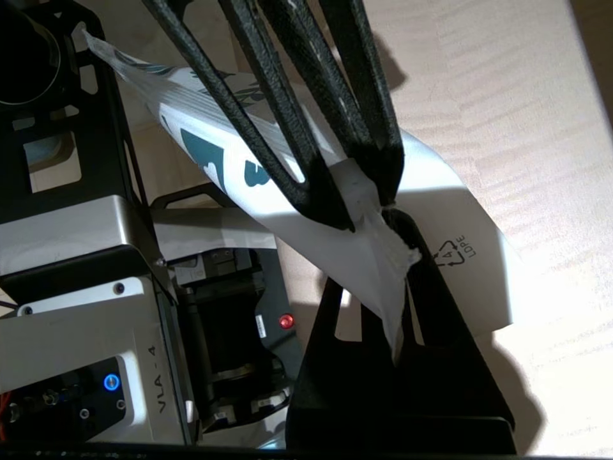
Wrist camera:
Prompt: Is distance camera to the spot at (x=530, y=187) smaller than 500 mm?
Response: Yes

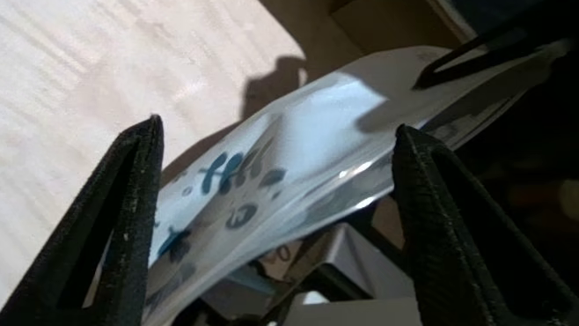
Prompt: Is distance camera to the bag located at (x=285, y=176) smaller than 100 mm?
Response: No

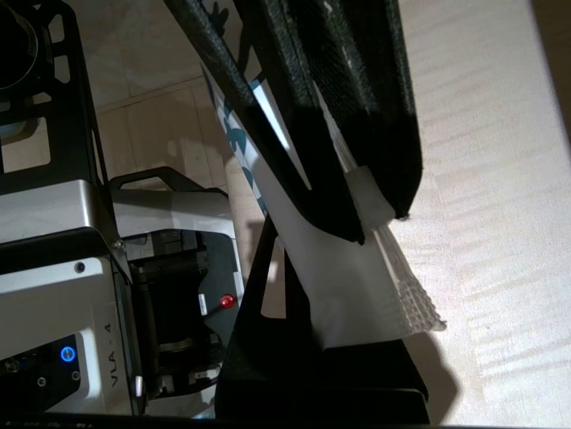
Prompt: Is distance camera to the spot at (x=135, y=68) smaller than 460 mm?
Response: No

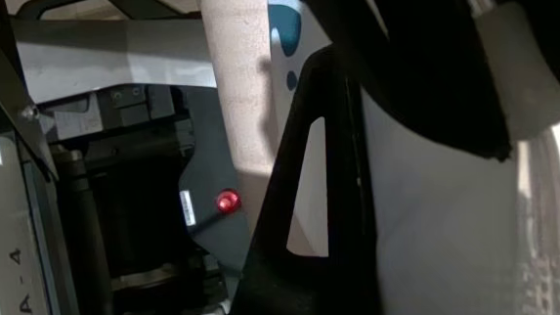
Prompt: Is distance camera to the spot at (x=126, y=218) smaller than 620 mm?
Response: No

